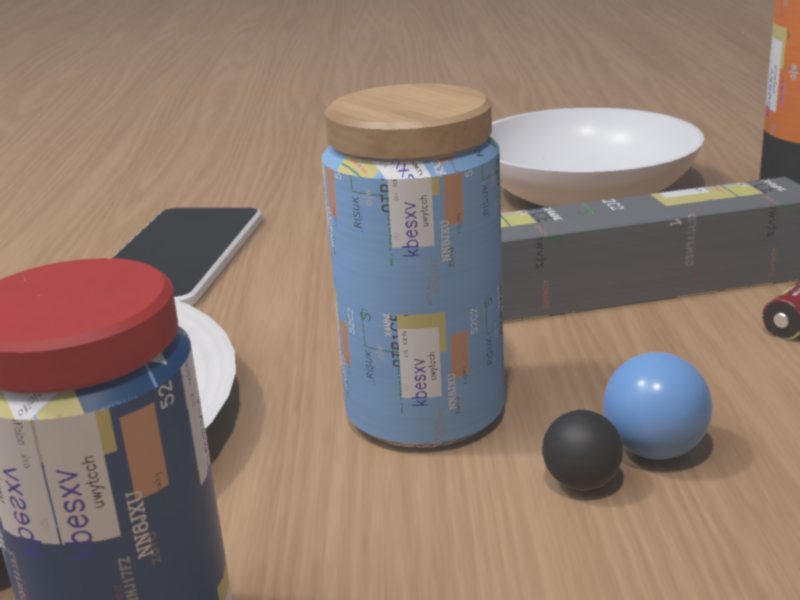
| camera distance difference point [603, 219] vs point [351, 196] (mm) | 146 |
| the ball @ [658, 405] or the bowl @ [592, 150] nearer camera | ball |
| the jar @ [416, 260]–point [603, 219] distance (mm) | 178 |
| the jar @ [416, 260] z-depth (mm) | 393 |
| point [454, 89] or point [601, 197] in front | point [454, 89] |
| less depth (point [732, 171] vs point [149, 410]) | point [149, 410] |
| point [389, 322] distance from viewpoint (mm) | 407 |
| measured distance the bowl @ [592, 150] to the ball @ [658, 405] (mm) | 398 |
